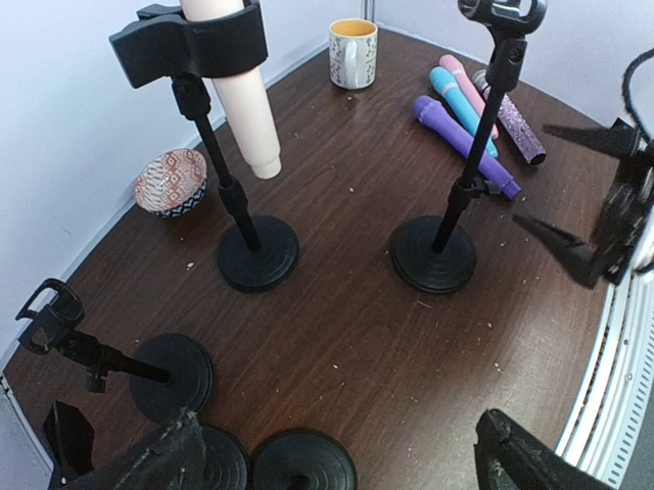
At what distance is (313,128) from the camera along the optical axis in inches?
22.10

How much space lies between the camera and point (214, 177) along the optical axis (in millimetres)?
519

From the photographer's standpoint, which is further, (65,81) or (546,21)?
(546,21)

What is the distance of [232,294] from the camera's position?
421 millimetres

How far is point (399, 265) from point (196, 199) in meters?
0.29

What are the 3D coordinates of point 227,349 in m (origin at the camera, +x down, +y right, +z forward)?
(0.112, -0.130, 0.388)

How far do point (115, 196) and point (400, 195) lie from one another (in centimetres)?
46.3

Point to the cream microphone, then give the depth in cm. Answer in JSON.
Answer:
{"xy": [245, 112], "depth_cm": 21.6}

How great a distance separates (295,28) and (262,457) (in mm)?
773

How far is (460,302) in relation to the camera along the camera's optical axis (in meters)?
0.41

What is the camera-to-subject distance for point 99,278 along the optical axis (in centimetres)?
43.7

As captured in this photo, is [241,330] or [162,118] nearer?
[241,330]

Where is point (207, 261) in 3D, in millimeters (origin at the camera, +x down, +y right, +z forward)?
(8, -174, 444)

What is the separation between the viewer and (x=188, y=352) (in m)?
0.37

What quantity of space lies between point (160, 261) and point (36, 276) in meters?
0.24

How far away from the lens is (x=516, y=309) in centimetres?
39.9

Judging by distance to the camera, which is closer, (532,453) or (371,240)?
(532,453)

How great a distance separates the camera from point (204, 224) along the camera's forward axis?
47.4 cm
